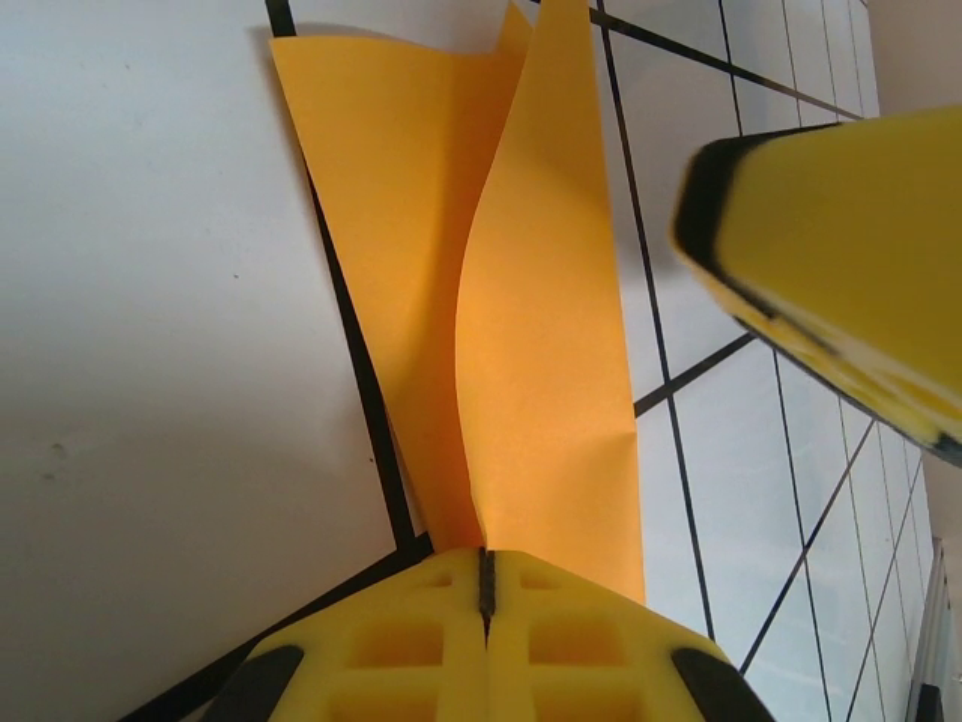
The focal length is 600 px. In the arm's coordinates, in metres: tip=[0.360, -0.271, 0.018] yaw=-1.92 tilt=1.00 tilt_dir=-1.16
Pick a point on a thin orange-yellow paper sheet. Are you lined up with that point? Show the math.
Thin orange-yellow paper sheet: pixel (456, 166)
Going straight down, the gripper lands at: (445, 573)
Gap right in the image ≈ -0.003 m
Gap up in the image ≈ 0.070 m
Image right, in the arm's axes = (cos(yaw), sin(yaw)) = (cos(-1.92), sin(-1.92)) = (-0.342, -0.940)
Image up, in the arm's axes = (-sin(yaw), cos(yaw)) = (0.940, -0.342)
Move = gap right * image right + gap up * image up = -0.003 * (-0.342, -0.940) + 0.070 * (0.940, -0.342) = (0.067, -0.021) m
Goal = tip + move = (0.360, -0.271) + (0.067, -0.021) = (0.427, -0.292) m
Distance to move = sqrt(0.067^2 + (-0.021)^2) = 0.070 m
Lined up (within 0.02 m)? 0.070 >= 0.02, so no
